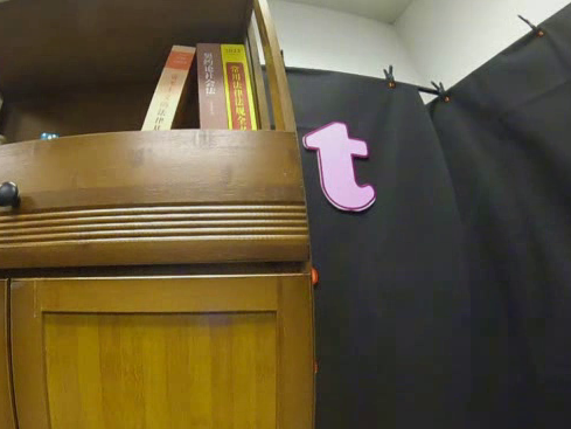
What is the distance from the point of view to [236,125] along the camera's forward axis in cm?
54.5

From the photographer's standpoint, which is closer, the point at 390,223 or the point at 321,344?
the point at 321,344

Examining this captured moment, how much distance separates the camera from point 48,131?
28.74 inches

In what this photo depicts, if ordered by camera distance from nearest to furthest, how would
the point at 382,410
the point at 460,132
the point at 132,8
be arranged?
the point at 132,8 < the point at 382,410 < the point at 460,132

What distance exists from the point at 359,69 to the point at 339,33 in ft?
1.319

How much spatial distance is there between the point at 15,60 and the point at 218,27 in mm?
463

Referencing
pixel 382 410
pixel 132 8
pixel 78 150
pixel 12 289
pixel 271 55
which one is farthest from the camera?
pixel 382 410

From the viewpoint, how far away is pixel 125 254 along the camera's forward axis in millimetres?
302

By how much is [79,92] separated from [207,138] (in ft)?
2.107

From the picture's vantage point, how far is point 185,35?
694 millimetres

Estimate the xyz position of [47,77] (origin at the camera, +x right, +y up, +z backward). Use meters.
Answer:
(-0.536, 0.411, -0.719)

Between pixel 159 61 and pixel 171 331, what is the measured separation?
28.40 inches

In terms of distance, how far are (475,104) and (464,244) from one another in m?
0.520

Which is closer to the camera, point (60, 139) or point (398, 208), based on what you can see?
point (60, 139)

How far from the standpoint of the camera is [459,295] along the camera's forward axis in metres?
0.951

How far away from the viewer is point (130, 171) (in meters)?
0.335

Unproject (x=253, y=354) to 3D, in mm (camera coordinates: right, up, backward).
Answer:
(-24, -138, -304)

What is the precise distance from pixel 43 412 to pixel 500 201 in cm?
113.6

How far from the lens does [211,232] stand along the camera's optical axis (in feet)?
1.078

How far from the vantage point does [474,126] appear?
1.083m

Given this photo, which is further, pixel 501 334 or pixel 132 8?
pixel 501 334

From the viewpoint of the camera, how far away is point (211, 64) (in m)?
0.600

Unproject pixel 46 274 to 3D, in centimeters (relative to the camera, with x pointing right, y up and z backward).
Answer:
(-21.5, -5.5, -28.4)
